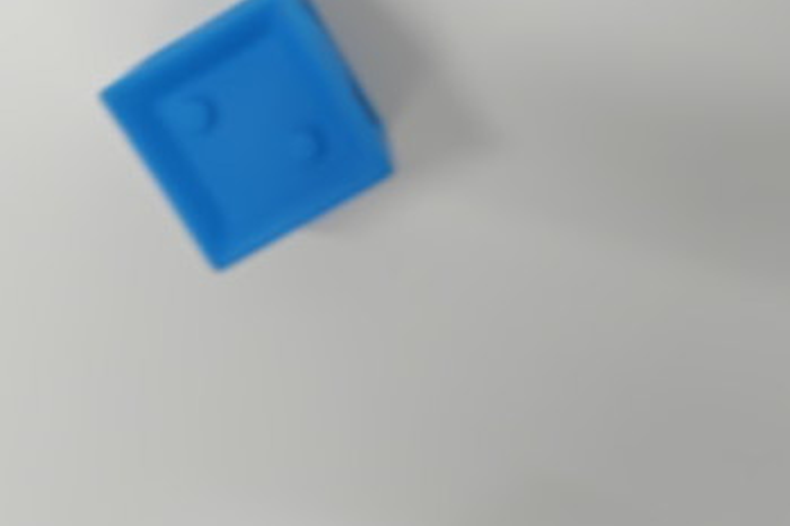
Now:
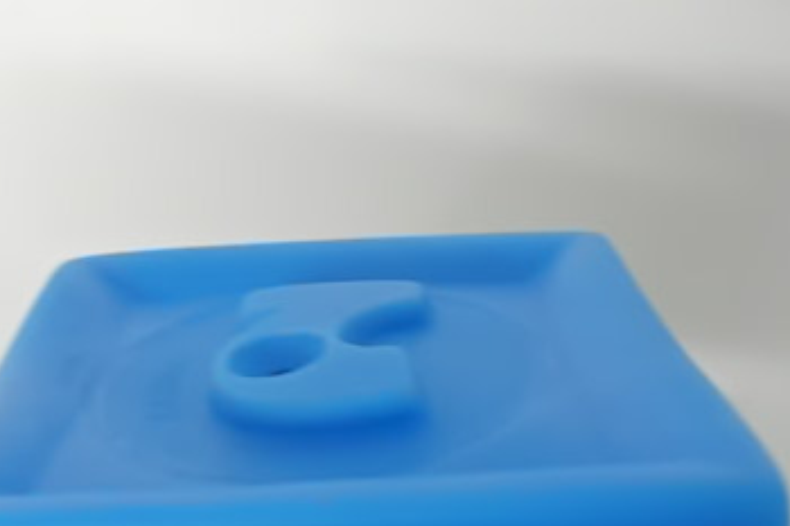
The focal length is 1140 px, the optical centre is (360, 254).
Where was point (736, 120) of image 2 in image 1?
[635, 519]
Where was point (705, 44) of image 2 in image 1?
[616, 468]
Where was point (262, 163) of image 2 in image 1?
[303, 519]
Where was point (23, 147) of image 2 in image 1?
[136, 496]
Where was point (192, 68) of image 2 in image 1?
[262, 454]
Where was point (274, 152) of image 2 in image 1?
[312, 512]
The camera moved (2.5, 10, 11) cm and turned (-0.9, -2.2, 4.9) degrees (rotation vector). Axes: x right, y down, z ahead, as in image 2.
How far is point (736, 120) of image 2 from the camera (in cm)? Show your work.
Match in image 1: (635, 519)
Lens distortion: small
Corrected for the turn = (635, 519) rotated by (0.9, 2.2, -4.9) degrees = (702, 476)
Shift in y = 476 - 120 = 356 px
Pixels from centre = 476 - 254 = 222 px
Depth = (focal length * move down - pixels from centre * move ahead) / shift = (1140 * 10 - 222 * 11) / 356 = (11400 - 2442) / 356 = 8958 / 356 = 25.2 cm
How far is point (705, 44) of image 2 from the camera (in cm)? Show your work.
Match in image 1: (616, 468)
Lens distortion: small
Corrected for the turn = (616, 468) rotated by (0.9, 2.2, -4.9) degrees = (678, 427)
Shift in y = 427 - 44 = 383 px
Pixels from centre = 427 - 254 = 173 px
Depth = (focal length * move down - pixels from centre * move ahead) / shift = (1140 * 10 - 173 * 11) / 383 = (11400 - 1903) / 383 = 9497 / 383 = 24.8 cm
